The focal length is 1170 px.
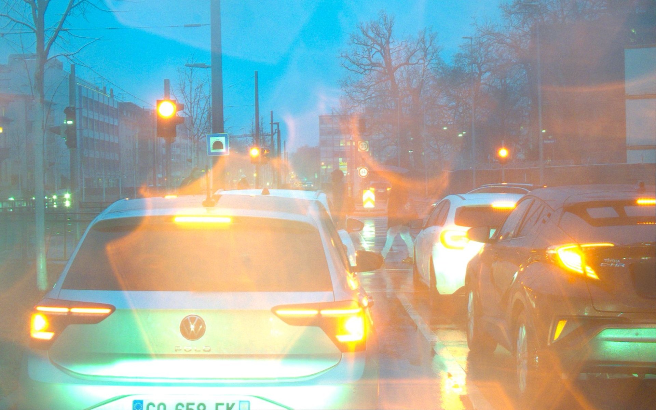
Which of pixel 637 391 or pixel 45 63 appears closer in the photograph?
pixel 637 391

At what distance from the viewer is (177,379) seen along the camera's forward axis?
515 centimetres

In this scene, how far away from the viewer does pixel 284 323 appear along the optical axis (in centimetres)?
518

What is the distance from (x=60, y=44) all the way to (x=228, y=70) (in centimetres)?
1739

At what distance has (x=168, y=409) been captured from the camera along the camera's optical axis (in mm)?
5091

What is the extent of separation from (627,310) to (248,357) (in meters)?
3.06

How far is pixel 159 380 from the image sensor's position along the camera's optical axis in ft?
16.8

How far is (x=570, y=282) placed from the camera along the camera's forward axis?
293 inches

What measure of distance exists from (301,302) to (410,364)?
56 cm

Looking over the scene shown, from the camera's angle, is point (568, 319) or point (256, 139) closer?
point (568, 319)

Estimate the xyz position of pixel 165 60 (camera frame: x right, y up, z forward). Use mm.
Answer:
(-4315, 3736, 31479)

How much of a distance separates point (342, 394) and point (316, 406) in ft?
0.42

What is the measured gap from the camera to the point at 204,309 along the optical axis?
17.0 feet

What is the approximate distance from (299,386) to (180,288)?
680mm

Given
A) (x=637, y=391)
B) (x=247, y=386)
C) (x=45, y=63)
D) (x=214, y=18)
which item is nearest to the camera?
(x=247, y=386)

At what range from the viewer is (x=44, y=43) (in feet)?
47.3

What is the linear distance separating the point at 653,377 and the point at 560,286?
799mm

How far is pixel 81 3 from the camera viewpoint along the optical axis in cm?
1435

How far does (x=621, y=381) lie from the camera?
729 cm

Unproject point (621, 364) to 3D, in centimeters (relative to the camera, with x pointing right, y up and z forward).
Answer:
(184, -101, 729)

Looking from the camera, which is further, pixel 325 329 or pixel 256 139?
pixel 256 139

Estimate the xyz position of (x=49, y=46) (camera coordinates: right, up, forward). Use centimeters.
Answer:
(-342, 189, 1448)

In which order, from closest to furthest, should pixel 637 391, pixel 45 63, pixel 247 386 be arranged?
1. pixel 247 386
2. pixel 637 391
3. pixel 45 63
